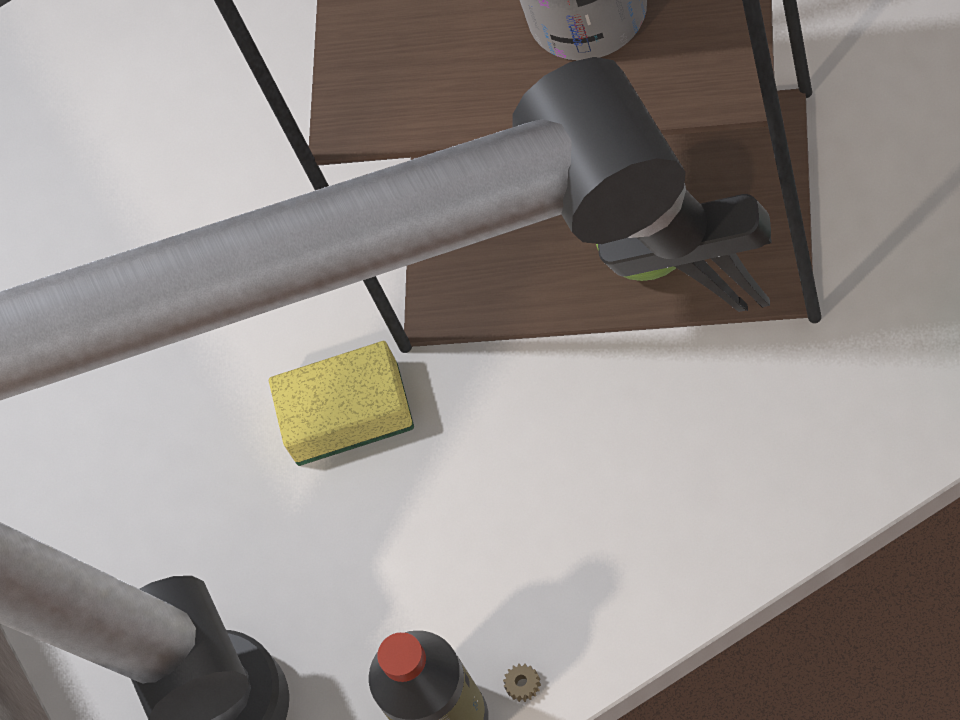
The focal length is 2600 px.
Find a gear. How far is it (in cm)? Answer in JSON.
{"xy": [525, 689], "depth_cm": 182.4}
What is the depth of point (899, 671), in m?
2.63
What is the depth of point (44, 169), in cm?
211.2
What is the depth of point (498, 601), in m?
1.87
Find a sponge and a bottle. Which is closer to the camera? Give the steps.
Sponge: pixel (340, 403), depth ≈ 191.9 cm
Bottle: pixel (423, 680), depth ≈ 172.4 cm
Compare the depths: 172.4 < 191.9
Closer: bottle
